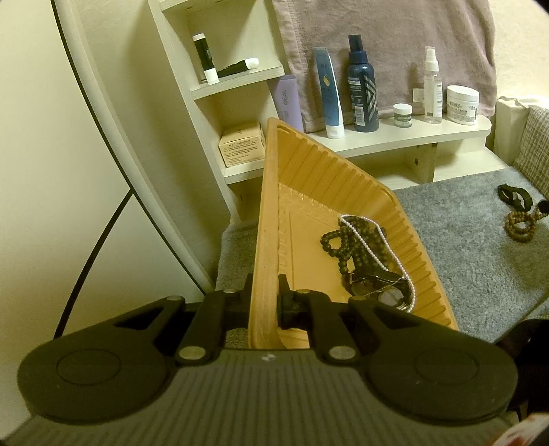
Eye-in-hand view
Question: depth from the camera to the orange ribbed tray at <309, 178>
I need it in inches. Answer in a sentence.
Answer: In this image, the depth of the orange ribbed tray at <309, 178> is roughly 12.0 in.

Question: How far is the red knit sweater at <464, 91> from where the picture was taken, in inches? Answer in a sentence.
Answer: I don't see a red knit sweater.

